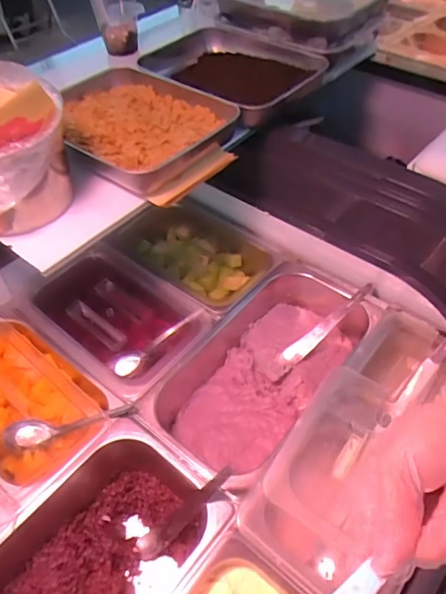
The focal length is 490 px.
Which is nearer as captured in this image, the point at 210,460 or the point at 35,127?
the point at 35,127

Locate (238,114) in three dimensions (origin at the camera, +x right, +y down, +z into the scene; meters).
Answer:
(0.019, -0.227, 0.610)

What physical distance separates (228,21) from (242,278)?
1.339ft

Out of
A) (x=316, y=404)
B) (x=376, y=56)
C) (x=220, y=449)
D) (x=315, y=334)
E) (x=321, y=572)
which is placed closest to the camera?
(x=321, y=572)

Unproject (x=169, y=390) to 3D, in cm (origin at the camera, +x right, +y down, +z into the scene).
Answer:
(-7.2, 12.6, 66.0)

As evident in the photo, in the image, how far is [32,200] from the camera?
0.522m

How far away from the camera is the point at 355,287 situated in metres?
0.721

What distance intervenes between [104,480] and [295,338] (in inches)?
12.70

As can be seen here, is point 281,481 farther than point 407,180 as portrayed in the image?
No

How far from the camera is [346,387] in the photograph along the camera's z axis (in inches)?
22.54

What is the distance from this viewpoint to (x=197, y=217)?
0.841 metres

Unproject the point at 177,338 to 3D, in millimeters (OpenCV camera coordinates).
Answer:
(-61, 56, 658)

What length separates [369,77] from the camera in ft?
2.756

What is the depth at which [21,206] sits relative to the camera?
519mm

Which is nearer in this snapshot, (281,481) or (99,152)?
(281,481)

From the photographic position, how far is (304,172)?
2.233ft

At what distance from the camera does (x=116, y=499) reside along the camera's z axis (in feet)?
1.953

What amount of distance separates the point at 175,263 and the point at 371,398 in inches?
14.43

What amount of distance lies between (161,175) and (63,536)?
1.394ft

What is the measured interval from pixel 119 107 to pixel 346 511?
1.852 feet

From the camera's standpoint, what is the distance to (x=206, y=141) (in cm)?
60.0

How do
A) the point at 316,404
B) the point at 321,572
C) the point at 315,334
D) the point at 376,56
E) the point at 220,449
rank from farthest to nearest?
1. the point at 376,56
2. the point at 315,334
3. the point at 220,449
4. the point at 316,404
5. the point at 321,572

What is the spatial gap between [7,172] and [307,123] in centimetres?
64.1
